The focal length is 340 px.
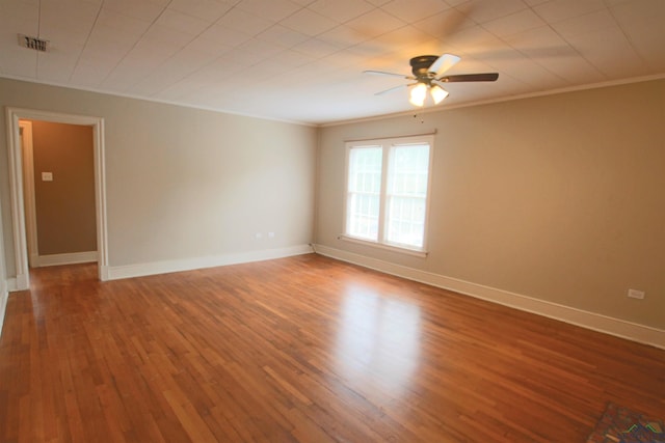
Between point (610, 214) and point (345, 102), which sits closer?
point (610, 214)

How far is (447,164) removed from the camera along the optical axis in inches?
195

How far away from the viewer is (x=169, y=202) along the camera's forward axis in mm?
5395

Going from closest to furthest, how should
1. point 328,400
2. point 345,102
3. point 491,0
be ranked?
point 491,0, point 328,400, point 345,102

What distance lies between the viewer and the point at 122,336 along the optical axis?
10.6 feet

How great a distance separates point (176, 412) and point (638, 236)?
14.8 ft

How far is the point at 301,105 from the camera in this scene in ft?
16.8

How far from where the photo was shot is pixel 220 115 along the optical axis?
5.77 metres

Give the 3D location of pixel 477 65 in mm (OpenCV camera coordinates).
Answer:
(1357, -1459, 3178)

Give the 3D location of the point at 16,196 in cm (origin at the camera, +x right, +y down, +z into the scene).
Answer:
(-395, -31, 424)

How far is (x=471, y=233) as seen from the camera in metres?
4.77

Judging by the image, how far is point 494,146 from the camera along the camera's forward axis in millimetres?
4496

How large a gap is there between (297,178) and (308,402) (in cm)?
504

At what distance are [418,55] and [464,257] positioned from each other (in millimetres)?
2963

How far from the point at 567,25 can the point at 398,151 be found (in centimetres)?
337

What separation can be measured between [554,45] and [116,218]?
555 cm

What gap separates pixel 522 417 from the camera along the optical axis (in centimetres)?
230

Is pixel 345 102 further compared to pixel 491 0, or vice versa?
pixel 345 102

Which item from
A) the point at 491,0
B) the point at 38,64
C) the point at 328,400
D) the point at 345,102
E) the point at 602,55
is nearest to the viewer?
the point at 491,0

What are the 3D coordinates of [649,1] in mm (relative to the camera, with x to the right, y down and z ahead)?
(1835, -1274, 1963)

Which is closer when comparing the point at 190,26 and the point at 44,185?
the point at 190,26

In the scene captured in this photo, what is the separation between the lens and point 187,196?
18.2ft

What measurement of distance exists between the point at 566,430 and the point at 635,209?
2570mm
